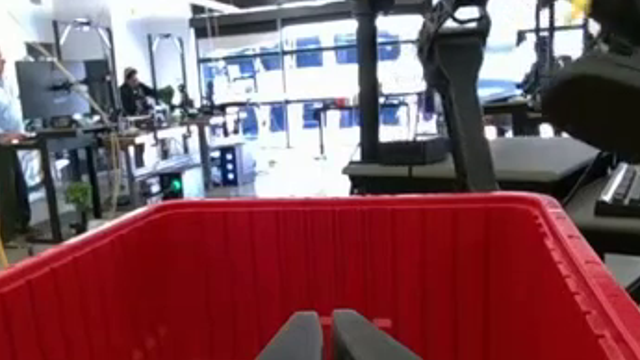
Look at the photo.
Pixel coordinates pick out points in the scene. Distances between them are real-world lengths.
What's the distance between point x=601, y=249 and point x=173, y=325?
77.8 cm.
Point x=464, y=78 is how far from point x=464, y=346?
34.5 cm.
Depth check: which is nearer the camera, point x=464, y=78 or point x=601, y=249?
Point x=464, y=78.
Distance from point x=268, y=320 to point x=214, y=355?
7.9 cm.
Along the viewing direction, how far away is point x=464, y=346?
67.4 cm.
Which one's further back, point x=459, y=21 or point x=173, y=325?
Point x=459, y=21.
